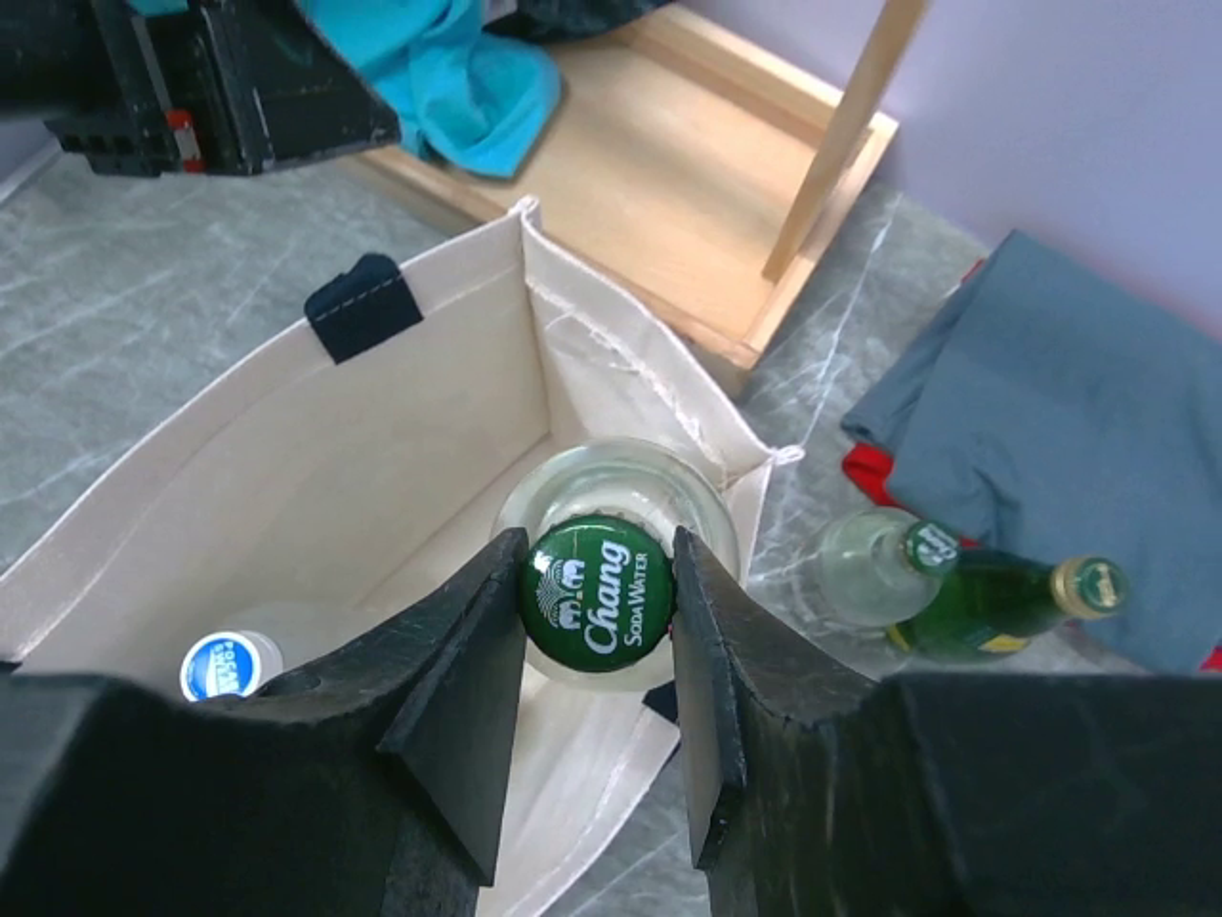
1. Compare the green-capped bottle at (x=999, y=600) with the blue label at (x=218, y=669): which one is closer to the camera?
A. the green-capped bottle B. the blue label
B
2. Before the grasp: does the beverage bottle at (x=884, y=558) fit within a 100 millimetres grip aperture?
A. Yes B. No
A
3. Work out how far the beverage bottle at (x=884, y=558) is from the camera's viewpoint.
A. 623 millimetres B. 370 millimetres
B
